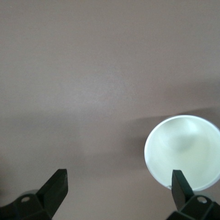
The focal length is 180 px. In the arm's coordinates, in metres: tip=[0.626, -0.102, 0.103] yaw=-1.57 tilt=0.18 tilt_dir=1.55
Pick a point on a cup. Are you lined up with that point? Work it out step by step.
Cup: at (186, 152)
Spot straight below the gripper: (136, 147)
Error right in the image ≈ 0.070 m
Error up in the image ≈ -0.001 m
Image right, in the arm's axes = (cos(yaw), sin(yaw)) = (cos(-1.57), sin(-1.57)) = (0.001, -1.000)
Image up, in the arm's axes = (-sin(yaw), cos(yaw)) = (1.000, 0.001)
Move = error right × image right + error up × image up = 0.070 × (0.001, -1.000) + (-0.001) × (1.000, 0.001) = (-0.001, -0.070) m
Goal = tip + move = (0.626, -0.102) + (-0.001, -0.070) = (0.625, -0.172) m
Distance to move = √((-0.001)² + (-0.070)²) = 0.070 m
Lined up (within 0.02 m)? 0.070 ≥ 0.02, so no
